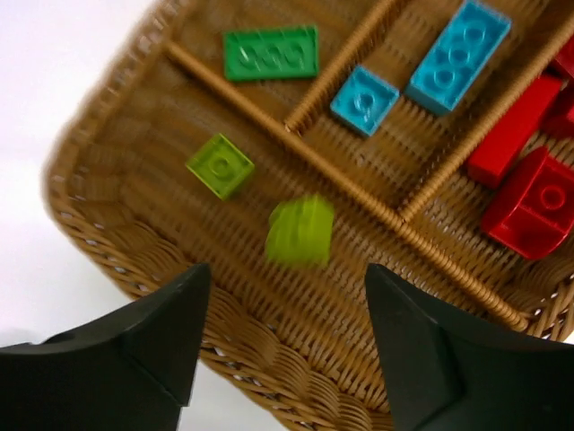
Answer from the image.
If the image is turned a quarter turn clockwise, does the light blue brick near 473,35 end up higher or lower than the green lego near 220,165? lower
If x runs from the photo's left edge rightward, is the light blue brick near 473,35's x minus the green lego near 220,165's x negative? no
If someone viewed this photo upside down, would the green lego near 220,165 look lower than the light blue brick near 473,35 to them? no
